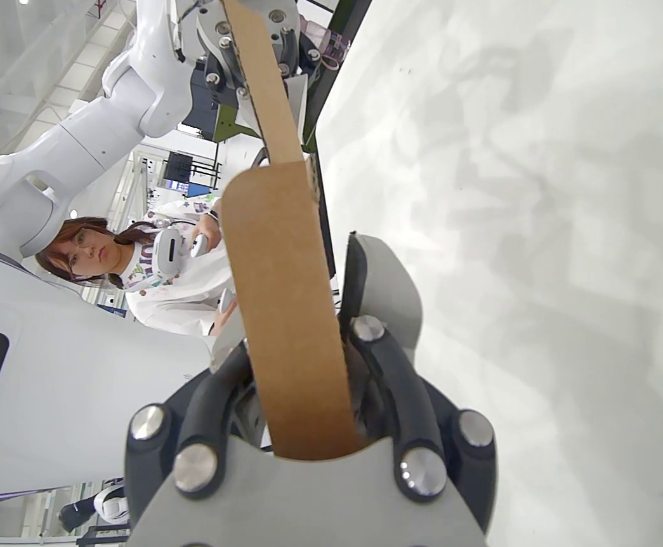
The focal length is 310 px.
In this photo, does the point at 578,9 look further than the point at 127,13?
No

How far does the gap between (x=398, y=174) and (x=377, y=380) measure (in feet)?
1.072

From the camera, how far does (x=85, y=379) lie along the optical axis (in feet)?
1.118

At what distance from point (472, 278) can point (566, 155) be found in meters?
0.112

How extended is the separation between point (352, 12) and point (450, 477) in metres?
1.217

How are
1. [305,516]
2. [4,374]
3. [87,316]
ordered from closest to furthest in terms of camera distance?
[305,516]
[4,374]
[87,316]

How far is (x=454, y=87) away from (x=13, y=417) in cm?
55.0

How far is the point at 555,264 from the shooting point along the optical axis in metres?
0.198

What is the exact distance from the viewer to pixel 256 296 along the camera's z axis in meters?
0.070

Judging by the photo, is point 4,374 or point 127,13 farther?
point 127,13

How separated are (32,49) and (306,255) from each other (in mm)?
6917

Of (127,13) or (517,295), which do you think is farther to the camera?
(127,13)

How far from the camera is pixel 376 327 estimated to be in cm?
9.3

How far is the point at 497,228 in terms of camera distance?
240mm

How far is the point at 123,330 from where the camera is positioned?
1.384 ft

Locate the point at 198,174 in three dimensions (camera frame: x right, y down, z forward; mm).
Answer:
(-2256, -1679, 4922)

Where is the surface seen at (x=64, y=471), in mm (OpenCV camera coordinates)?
(-303, 226, 321)

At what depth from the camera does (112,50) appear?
479.7 cm

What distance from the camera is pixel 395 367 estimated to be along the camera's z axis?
0.265 ft

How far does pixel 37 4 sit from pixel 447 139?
22.828ft

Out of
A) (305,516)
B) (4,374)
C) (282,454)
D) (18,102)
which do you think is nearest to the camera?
(305,516)

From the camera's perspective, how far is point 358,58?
473 millimetres

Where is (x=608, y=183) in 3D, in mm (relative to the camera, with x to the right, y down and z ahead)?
(167, -54, 171)
